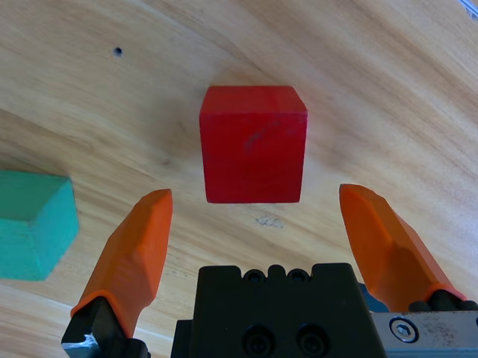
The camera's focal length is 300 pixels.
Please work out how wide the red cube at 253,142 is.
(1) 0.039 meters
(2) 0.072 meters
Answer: 1
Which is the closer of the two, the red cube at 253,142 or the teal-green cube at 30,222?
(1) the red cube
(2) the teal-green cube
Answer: 1
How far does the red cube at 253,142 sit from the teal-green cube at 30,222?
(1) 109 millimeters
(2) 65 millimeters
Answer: 1
